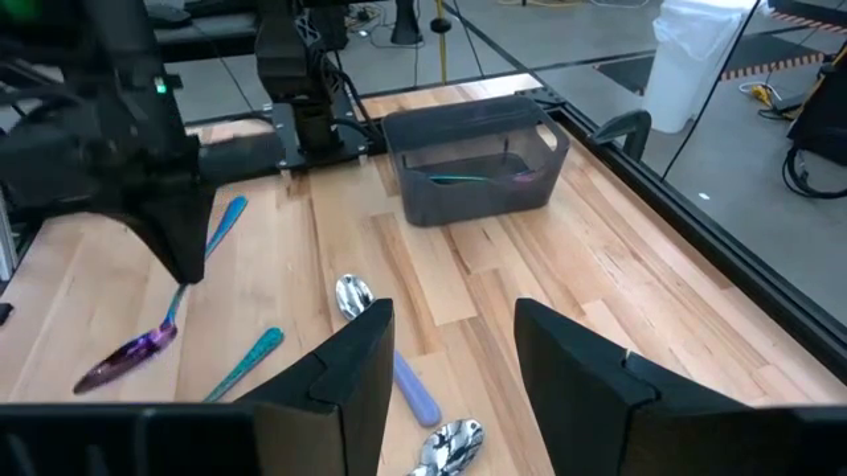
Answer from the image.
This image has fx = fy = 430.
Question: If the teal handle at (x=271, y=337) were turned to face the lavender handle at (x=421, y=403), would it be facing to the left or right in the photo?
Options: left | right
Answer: right

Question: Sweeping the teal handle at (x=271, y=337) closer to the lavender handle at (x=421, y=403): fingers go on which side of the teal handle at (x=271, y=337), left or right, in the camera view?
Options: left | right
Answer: left

